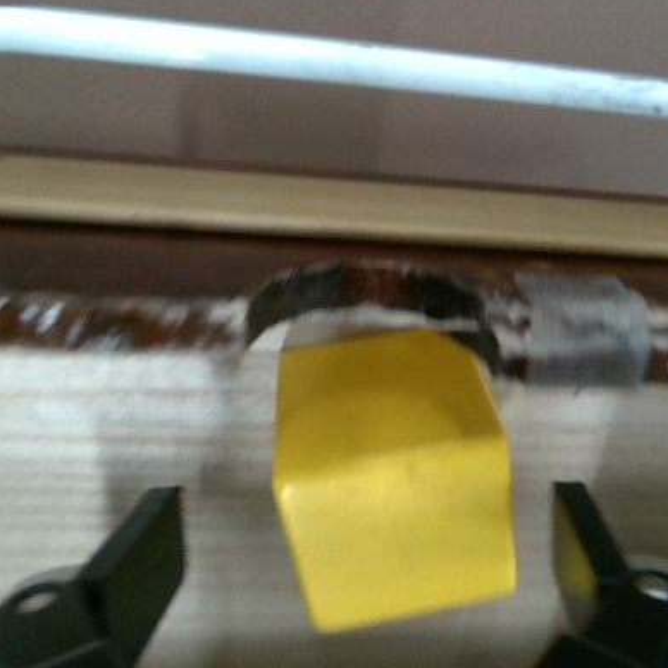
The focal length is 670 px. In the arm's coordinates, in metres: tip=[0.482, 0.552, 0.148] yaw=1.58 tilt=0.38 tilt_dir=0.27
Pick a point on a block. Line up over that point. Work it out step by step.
Block: at (396, 469)
Where the gripper would land: (370, 500)
Gap right in the image ≈ 0.005 m
Gap up in the image ≈ 0.029 m
Image right, in the arm's axes = (cos(yaw), sin(yaw)) = (cos(1.58), sin(1.58)) = (-0.009, 1.000)
Image up, in the arm's axes = (-sin(yaw), cos(yaw)) = (-1.000, -0.009)
Move = gap right × image right + gap up × image up = 0.005 × (-0.009, 1.000) + 0.029 × (-1.000, -0.009) = (-0.029, 0.005) m
Goal = tip + move = (0.482, 0.552) + (-0.029, 0.005) = (0.453, 0.557) m
Length of the move = √((-0.029)² + 0.005²) = 0.029 m
Lined up to begin with (within 0.02 m)? 0.029 ≥ 0.02, so no
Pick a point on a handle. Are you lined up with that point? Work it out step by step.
Handle: at (341, 57)
Where the gripper would land: (370, 500)
Gap right in the image ≈ -0.001 m
Gap up in the image ≈ 0.106 m
Image right, in the arm's axes = (cos(yaw), sin(yaw)) = (cos(1.58), sin(1.58)) = (-0.009, 1.000)
Image up, in the arm's axes = (-sin(yaw), cos(yaw)) = (-1.000, -0.009)
Move = gap right × image right + gap up × image up = -0.001 × (-0.009, 1.000) + 0.106 × (-1.000, -0.009) = (-0.106, -0.002) m
Goal = tip + move = (0.482, 0.552) + (-0.106, -0.002) = (0.376, 0.550) m
Length of the move = √((-0.106)² + (-0.002)²) = 0.106 m
Lined up (within 0.02 m)? 0.106 ≥ 0.02, so no
